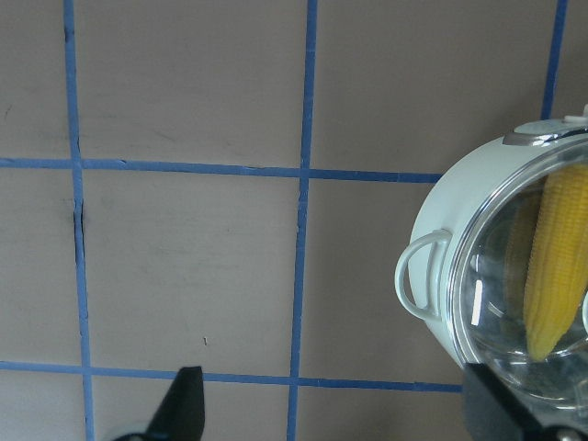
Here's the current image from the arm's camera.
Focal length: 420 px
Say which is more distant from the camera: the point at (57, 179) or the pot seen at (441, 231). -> the point at (57, 179)
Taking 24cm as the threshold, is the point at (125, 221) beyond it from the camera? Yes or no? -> yes
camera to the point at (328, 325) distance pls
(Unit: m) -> 0.474m
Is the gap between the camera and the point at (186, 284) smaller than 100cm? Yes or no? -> yes
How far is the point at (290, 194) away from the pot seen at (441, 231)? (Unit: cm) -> 16.8cm
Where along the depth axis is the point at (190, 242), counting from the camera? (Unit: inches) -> 18.1in
